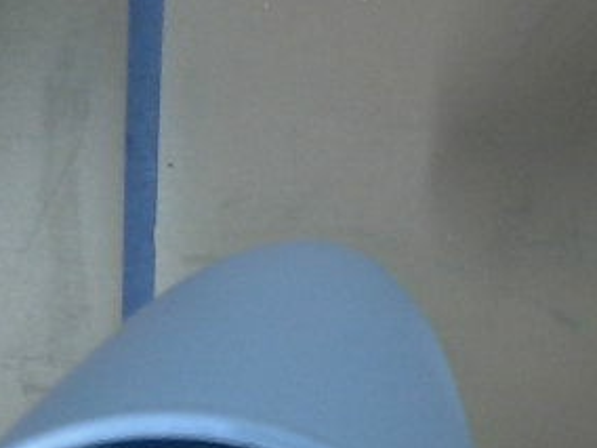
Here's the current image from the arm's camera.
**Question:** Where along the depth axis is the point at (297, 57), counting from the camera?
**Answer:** 27.4cm

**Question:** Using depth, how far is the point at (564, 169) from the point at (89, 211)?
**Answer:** 14.1cm

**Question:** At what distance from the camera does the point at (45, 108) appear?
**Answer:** 29.2cm

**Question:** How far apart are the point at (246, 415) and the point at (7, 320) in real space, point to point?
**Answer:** 20.6cm

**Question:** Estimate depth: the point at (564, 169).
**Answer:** 27.0cm

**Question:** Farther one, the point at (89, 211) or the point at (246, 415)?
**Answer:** The point at (89, 211)

